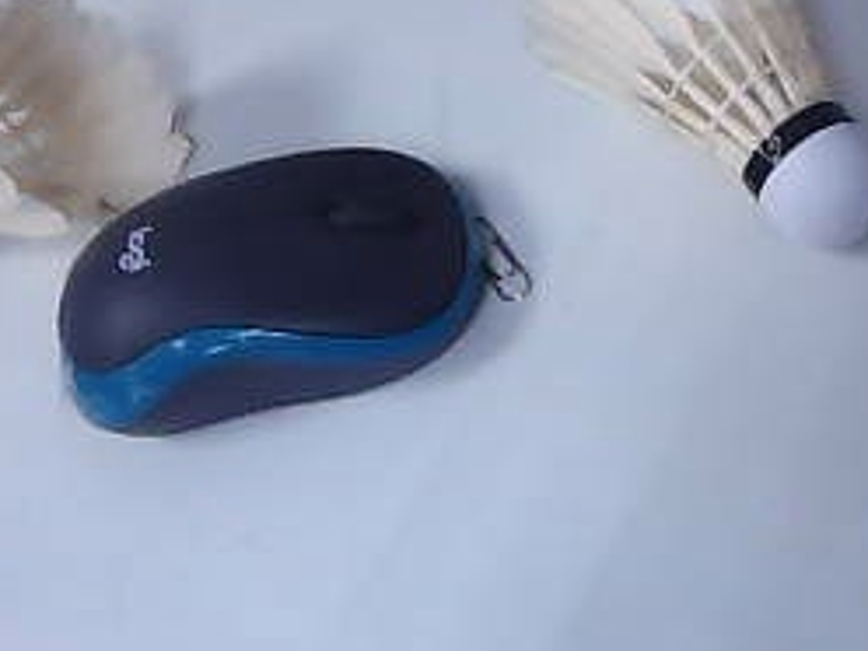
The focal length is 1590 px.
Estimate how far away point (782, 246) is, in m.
0.343
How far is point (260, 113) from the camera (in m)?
0.410
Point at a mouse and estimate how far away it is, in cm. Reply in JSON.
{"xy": [274, 281], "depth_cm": 33.5}
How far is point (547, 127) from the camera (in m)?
0.380
